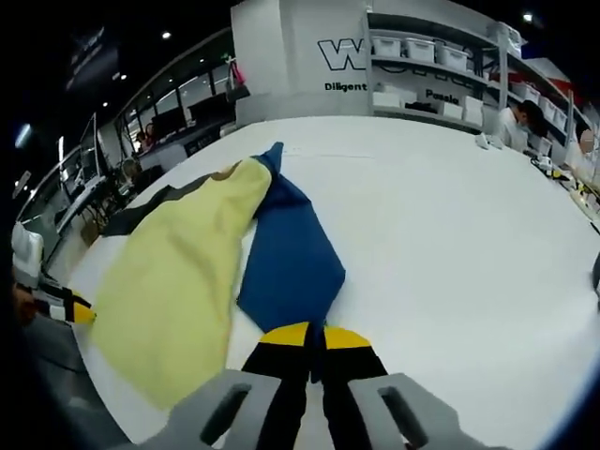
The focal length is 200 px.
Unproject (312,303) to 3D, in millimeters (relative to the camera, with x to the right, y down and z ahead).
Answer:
(1, 51, 141)

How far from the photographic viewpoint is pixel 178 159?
170.3 cm

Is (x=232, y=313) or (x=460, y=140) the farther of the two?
(x=460, y=140)

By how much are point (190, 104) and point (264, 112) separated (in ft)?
8.129

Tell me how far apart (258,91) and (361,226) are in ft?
8.541

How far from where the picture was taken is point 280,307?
14.2cm

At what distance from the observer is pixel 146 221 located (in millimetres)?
291

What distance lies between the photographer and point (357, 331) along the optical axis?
0.137 metres

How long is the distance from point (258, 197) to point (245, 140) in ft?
1.799

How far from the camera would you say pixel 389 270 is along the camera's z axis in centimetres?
17.6

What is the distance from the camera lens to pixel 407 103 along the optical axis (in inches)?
60.76

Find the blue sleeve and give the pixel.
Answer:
(286,268)

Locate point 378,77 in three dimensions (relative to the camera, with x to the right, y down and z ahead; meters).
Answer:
(0.815, -1.928, 1.740)

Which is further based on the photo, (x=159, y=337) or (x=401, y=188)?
(x=401, y=188)

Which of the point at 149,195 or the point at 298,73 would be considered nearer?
the point at 149,195

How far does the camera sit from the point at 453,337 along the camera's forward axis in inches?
4.51

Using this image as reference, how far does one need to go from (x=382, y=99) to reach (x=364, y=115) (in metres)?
0.664

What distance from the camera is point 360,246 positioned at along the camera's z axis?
0.667 feet
